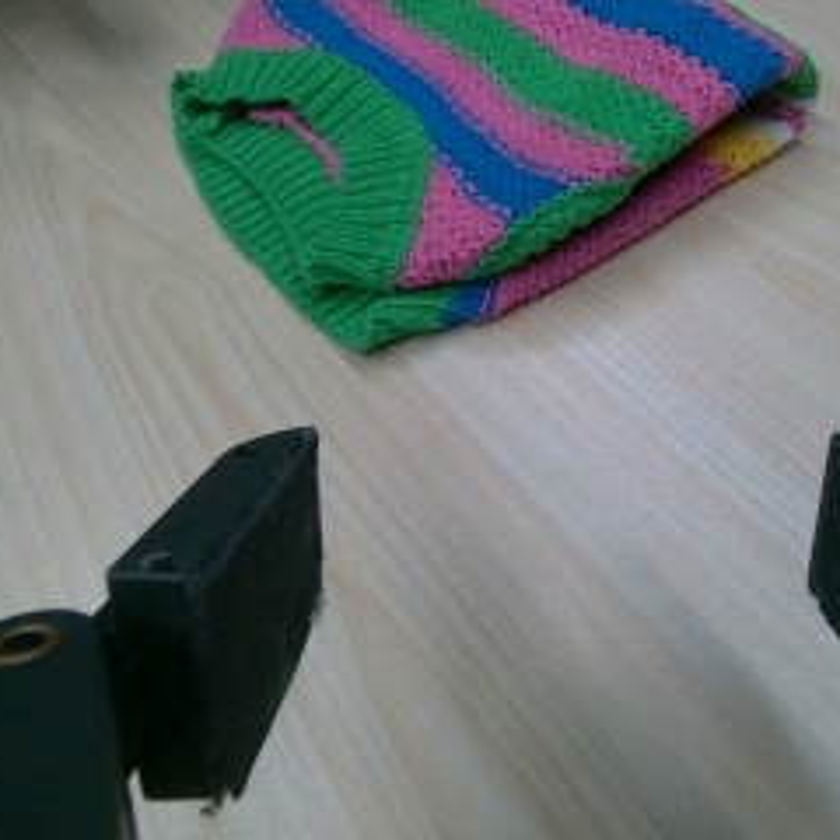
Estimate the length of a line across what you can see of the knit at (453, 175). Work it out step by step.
Physical span: about 15.1 cm
Opposite edges: (197, 175), (736, 175)
Span in the image = 736 - 197 = 539 px
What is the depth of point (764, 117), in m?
0.19
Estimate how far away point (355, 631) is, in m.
0.14
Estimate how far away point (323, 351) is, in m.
0.18
